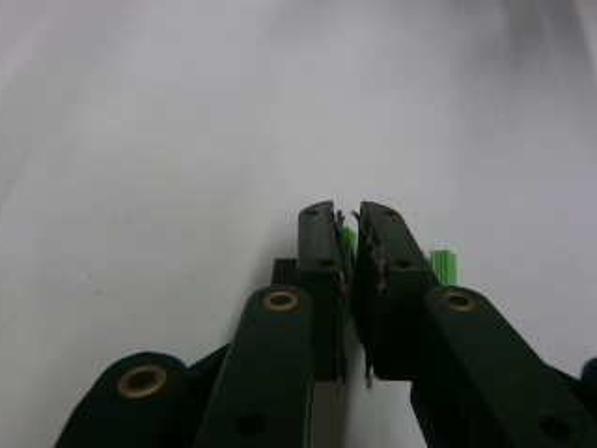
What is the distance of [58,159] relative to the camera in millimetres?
119

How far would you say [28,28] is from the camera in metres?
0.144

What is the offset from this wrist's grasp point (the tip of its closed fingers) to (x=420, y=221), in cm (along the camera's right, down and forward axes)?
(2.5, -0.8, 1.0)

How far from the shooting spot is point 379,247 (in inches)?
3.19

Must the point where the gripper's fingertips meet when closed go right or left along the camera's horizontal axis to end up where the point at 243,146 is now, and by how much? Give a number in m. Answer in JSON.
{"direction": "left", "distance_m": 0.030}

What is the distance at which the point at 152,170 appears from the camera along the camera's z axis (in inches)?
4.76

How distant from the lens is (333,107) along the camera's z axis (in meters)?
0.142

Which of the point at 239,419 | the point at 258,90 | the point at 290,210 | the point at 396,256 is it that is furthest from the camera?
the point at 258,90

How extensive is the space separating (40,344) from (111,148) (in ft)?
0.192

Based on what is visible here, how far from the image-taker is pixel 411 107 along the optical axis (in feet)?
0.482

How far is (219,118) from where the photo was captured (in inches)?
5.27

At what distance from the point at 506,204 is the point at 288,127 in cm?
7.6

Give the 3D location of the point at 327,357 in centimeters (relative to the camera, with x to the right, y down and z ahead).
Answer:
(0.6, 2.5, 7.7)

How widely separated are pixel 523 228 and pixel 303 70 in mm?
94

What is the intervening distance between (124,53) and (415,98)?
106 mm

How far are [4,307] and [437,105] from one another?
5.79 inches

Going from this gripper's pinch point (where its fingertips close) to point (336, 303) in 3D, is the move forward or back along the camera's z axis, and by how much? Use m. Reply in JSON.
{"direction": "back", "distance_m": 0.038}

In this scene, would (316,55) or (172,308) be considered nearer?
(172,308)

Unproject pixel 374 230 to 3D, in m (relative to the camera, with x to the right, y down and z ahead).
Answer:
(0.016, 0.001, 0.087)

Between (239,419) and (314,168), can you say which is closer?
(239,419)

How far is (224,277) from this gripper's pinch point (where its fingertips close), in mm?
33

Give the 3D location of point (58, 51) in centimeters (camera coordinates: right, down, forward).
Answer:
(-8.3, -6.0, 14.1)

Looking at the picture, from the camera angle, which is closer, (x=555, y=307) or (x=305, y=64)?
(x=555, y=307)

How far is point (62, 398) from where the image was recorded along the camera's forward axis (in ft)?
0.294

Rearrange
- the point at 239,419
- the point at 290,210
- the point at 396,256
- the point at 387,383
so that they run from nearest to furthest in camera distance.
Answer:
the point at 239,419
the point at 396,256
the point at 387,383
the point at 290,210

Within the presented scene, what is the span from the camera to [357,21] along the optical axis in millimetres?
168

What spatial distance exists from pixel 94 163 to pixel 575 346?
0.146m
